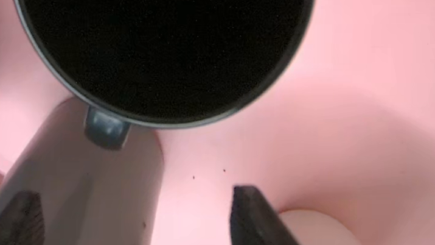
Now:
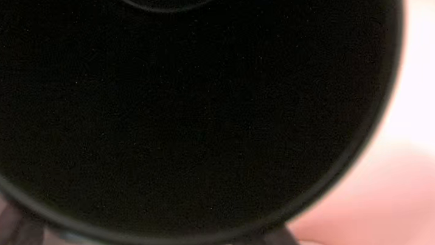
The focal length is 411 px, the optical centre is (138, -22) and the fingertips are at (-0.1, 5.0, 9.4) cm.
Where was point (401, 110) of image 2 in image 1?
[393, 86]
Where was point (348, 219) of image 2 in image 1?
[352, 191]
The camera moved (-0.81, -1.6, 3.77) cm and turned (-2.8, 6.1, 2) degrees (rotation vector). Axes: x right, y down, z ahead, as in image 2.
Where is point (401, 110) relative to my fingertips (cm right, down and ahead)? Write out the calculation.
Same point in image 1: (393, 86)
Lens distortion: small
Without the rotation = (393, 86) rotated by (2.8, -6.1, -2) degrees = (337, 52)
Parallax in x = 337 − 401 = -64 px
Pixels from centre = 337 − 138 = 199 px
Depth = (focal length × move right − pixels from centre × move ahead) ÷ parallax = (411 × (-0.81) − 199 × 3.77) ÷ (-64) = (-332.91 − 750.23) ÷ (-64) = -1083.14 ÷ (-64) = 16.9 cm
Right of the camera ≈ 10.9 cm
Down from the camera ≈ 5.1 cm
From the fingertips = (right, down, depth) − fingertips = (10.9, 5.1, 16.9) − (-0.1, 5.0, 9.4) = (11.0, 0.1, 7.5) cm
Would the fingertips close on that exact spot? no
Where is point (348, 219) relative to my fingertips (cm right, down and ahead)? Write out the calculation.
Same point in image 1: (352, 191)
Lens distortion: small
Without the rotation = (352, 191) rotated by (2.8, -6.1, -2) degrees = (301, 151)
Parallax in y = 151 − 219 = -68 px
Pixels from centre = 151 − (-22) = 173 px
Depth = (focal length × move down − pixels from centre × move ahead) ÷ parallax = (411 × (-1.6) − 173 × 3.77) ÷ (-68) = (-657.6 − 652.21) ÷ (-68) = -1309.81 ÷ (-68) = 19.3 cm
Right of the camera ≈ 9.9 cm
Down from the camera ≈ 10.6 cm
From the fingertips = (right, down, depth) − fingertips = (9.9, 10.6, 19.3) − (-0.1, 5.0, 9.4) = (10.0, 5.6, 9.9) cm
Would the fingertips close on that exact spot? no
